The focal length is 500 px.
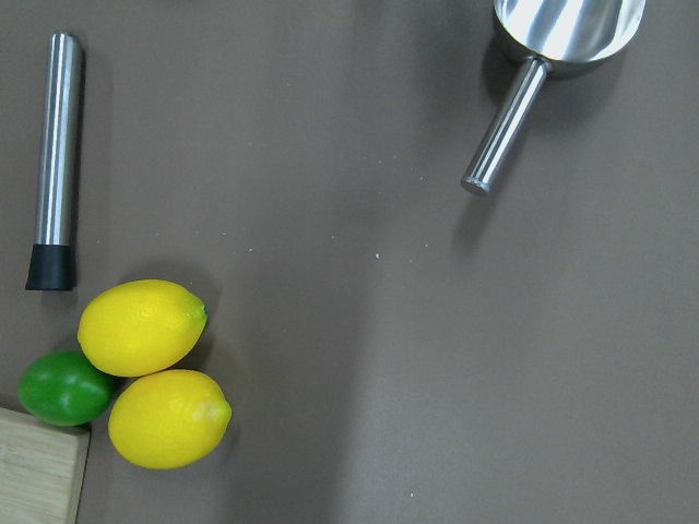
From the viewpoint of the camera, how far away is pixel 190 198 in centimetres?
39.7

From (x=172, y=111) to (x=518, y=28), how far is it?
26.5cm

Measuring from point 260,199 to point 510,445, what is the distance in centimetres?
25.9

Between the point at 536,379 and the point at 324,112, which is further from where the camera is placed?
the point at 324,112

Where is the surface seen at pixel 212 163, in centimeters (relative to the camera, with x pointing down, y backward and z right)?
(-7.6, -39.6, -10.9)

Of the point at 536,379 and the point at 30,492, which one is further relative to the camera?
the point at 30,492

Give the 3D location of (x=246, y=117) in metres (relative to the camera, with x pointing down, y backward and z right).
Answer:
(-0.112, -0.395, -0.082)

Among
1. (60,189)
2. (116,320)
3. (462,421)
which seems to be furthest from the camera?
(60,189)

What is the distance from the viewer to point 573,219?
0.36 meters

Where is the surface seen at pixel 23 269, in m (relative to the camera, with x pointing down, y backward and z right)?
(0.007, -0.412, -0.268)

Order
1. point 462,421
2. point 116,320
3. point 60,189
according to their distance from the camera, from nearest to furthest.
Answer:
point 116,320 < point 462,421 < point 60,189

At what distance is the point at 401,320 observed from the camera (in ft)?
1.22

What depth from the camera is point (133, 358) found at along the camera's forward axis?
34.2 cm

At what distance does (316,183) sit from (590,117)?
0.20 m

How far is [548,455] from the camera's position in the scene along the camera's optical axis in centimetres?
35.7

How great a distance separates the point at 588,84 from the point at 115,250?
14.97 inches

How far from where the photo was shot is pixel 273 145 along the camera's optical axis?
391 mm

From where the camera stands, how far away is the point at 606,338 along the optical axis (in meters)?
0.35

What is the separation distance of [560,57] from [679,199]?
0.441ft

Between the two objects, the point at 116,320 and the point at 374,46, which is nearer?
the point at 116,320

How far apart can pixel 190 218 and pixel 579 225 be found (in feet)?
0.95

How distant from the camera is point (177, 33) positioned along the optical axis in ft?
1.33

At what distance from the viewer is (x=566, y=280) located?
0.36m
